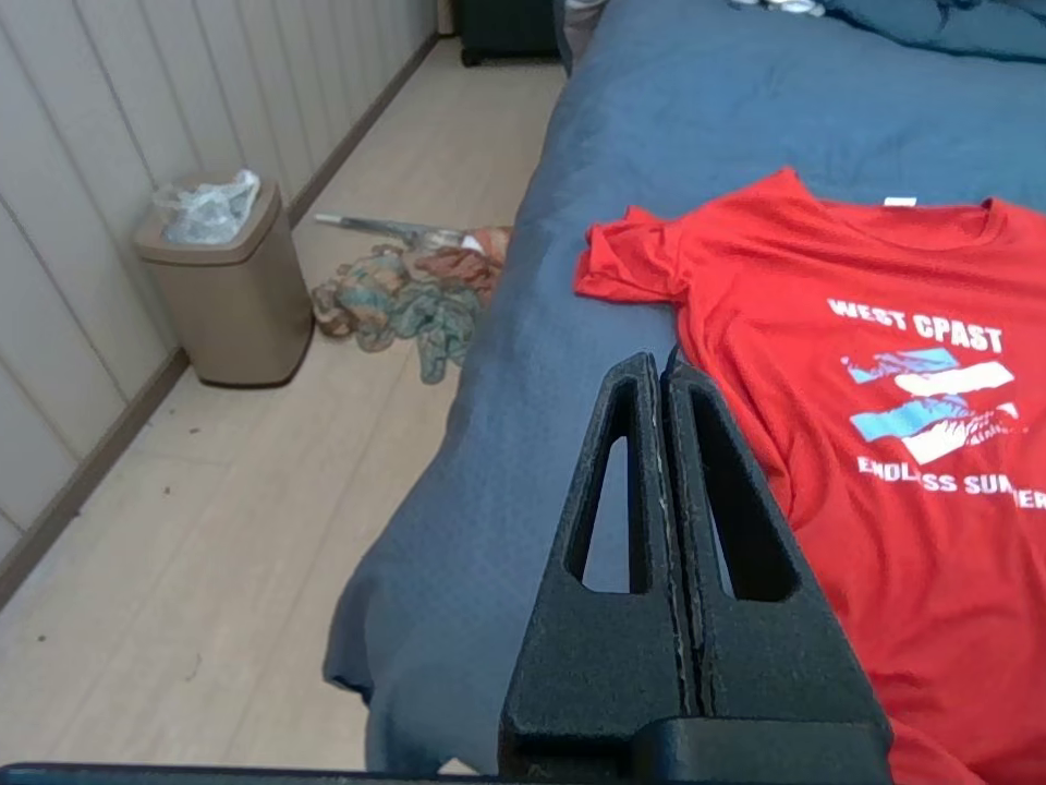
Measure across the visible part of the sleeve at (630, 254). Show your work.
Physical span ~ 7.1 cm
Edges: (582, 254), (678, 254)
Apparent span = 678 - 582 = 96 px
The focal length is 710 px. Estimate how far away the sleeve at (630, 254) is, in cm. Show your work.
Depth = focal length * physical span / apparent span = 710 * 7.1 / 96 = 52.5 cm
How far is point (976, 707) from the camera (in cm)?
36.3
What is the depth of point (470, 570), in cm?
39.3
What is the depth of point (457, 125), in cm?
178.1
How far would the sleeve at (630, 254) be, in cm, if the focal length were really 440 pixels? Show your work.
Depth = focal length * physical span / apparent span = 440 * 7.1 / 96 = 32.5 cm
